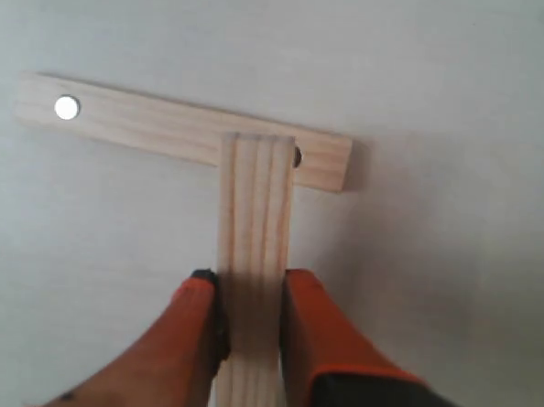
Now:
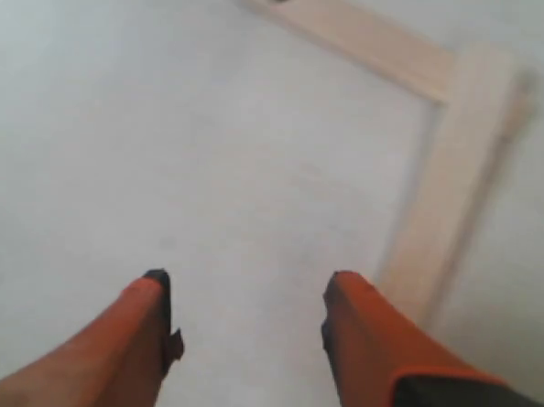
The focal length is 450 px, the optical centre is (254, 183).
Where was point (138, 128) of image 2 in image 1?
out of view
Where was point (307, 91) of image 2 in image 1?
[82, 210]
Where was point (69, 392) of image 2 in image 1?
on the gripper
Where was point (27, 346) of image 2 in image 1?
out of view
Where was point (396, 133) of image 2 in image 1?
[187, 220]
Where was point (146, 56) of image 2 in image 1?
out of view
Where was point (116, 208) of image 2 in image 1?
out of view
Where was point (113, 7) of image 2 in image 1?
out of view
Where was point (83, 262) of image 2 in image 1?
out of view
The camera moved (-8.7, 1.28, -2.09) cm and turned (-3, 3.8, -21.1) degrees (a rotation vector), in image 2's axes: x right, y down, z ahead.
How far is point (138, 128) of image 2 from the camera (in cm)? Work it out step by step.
In image 1: out of view, so can't triangulate
Estimated depth ≈ 17.9 cm
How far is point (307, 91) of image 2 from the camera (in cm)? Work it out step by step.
In image 1: (82, 210)
Lens distortion: small
With the camera's turn undone = (82, 210) rotated by (3, -3.8, 21.1) degrees = (53, 116)
Parallax in x = 53 − 307 = -254 px
Pixels from centre = 53 − 254 = -201 px
Depth = (focal length × move right − pixels from centre × move ahead) / parallax = (450 × (-8.7) − (-201) × (-2.09)) / (-254) = (-3915 − 420.09) / (-254) = -4335.09 / (-254) = 17.1 cm
